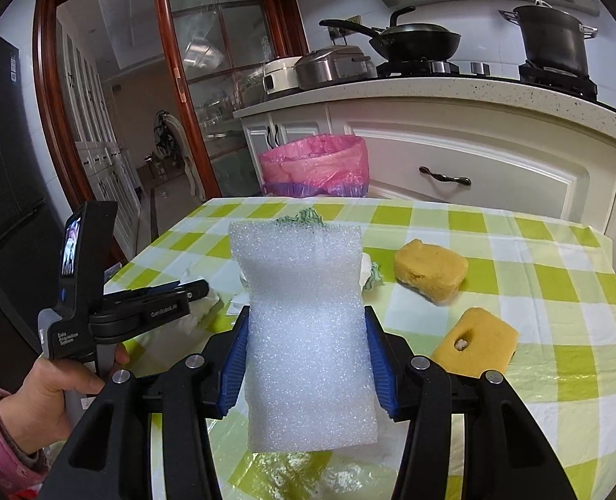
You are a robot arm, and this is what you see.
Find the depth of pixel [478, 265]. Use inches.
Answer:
9.5 in
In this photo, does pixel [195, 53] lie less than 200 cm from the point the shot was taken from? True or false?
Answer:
true
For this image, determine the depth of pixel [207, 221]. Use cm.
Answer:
48.5 cm
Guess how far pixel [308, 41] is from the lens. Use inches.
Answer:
48.0 in
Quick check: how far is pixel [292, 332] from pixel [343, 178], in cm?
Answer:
41.7 cm
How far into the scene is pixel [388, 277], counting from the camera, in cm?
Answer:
26.0 cm
